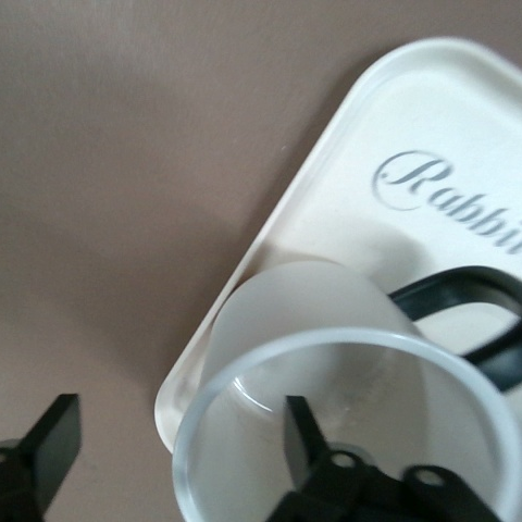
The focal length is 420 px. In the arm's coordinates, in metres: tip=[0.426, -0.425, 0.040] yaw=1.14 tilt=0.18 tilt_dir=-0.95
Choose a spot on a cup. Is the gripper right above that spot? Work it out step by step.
Cup: at (307, 328)
Where the gripper would land: (194, 372)
Gap right in the picture ≈ 0.042 m
Gap up in the picture ≈ 0.055 m
Picture right, in the arm's axes = (cos(yaw), sin(yaw)) = (cos(1.14), sin(1.14)) = (0.418, 0.909)
Picture up, in the arm's axes = (-sin(yaw), cos(yaw)) = (-0.909, 0.418)
Move = gap right * picture right + gap up * picture up = 0.042 * (0.418, 0.909) + 0.055 * (-0.909, 0.418) = (-0.032, 0.061) m
Goal = tip + move = (0.426, -0.425) + (-0.032, 0.061) = (0.394, -0.364) m
Distance to move = sqrt((-0.032)^2 + 0.061^2) = 0.069 m
Lined up (within 0.02 m)? 0.069 >= 0.02, so no
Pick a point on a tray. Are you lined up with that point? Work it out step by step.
Tray: at (425, 178)
Where the gripper would land: (194, 372)
Gap right in the picture ≈ 0.100 m
Gap up in the picture ≈ 0.091 m
Picture right, in the arm's axes = (cos(yaw), sin(yaw)) = (cos(1.14), sin(1.14)) = (0.418, 0.909)
Picture up, in the arm's axes = (-sin(yaw), cos(yaw)) = (-0.909, 0.418)
Move = gap right * picture right + gap up * picture up = 0.100 * (0.418, 0.909) + 0.091 * (-0.909, 0.418) = (-0.041, 0.129) m
Goal = tip + move = (0.426, -0.425) + (-0.041, 0.129) = (0.385, -0.296) m
Distance to move = sqrt((-0.041)^2 + 0.129^2) = 0.135 m
Lined up (within 0.02 m)? 0.135 >= 0.02, so no
